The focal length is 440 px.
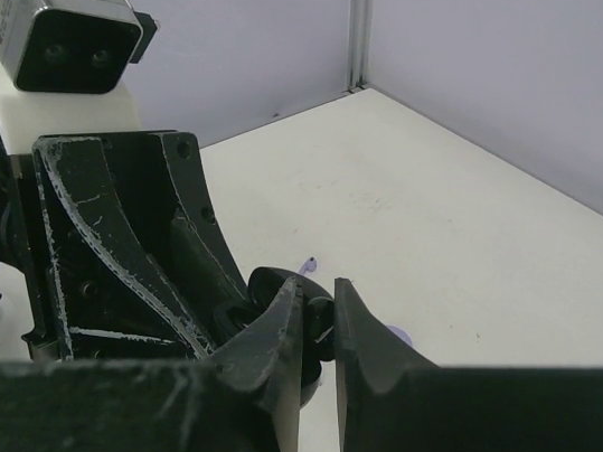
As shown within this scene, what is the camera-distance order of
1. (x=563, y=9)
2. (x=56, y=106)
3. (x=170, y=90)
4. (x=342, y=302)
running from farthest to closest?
(x=170, y=90) > (x=563, y=9) > (x=56, y=106) > (x=342, y=302)

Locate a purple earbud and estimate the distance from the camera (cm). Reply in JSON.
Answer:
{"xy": [308, 264], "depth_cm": 50.2}

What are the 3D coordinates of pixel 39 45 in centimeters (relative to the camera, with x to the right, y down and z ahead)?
(-9.3, -6.4, 16.0)

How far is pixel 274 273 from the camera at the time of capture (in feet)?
0.569

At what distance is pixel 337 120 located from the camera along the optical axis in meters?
0.750

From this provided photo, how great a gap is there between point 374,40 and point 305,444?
2.353ft

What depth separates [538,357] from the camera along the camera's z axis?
16.35 inches

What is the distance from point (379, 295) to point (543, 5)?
1.414 ft

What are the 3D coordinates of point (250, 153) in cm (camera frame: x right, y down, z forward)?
(-7.8, -11.1, 67.8)

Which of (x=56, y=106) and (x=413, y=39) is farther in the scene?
(x=413, y=39)

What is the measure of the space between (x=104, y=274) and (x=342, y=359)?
13.3 cm

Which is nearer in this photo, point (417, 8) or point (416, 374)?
point (416, 374)

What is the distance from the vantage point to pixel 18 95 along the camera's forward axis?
0.174 metres

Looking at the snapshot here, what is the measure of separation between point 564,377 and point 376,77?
88.6 cm

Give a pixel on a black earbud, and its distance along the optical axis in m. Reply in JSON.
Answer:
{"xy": [322, 326], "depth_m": 0.136}

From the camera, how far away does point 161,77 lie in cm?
67.9

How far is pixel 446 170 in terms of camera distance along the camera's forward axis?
643 mm

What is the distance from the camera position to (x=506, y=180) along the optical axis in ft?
2.042

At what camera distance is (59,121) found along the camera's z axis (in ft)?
0.602
